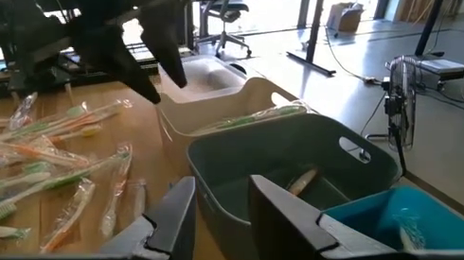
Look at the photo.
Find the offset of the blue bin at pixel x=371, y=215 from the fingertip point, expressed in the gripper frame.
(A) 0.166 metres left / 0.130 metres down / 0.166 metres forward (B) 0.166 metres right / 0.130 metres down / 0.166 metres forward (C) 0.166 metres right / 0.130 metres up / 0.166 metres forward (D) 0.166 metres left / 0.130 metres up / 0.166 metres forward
B
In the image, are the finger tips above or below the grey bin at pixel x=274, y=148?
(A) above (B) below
B
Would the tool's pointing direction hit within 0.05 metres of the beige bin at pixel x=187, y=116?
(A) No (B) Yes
A
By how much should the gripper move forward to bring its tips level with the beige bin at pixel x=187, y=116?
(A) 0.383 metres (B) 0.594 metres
A
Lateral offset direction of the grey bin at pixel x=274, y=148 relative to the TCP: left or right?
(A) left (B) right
B
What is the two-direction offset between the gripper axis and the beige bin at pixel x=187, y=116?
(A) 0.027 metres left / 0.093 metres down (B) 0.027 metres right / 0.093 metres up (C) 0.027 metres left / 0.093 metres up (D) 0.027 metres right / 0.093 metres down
A
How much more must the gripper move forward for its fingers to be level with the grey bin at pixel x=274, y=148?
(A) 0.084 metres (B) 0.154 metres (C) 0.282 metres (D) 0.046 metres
C
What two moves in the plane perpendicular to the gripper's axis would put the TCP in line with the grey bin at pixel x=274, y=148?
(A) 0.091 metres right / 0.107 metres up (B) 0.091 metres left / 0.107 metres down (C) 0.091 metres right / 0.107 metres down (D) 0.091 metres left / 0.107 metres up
C
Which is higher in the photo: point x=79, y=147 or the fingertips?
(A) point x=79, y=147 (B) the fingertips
A
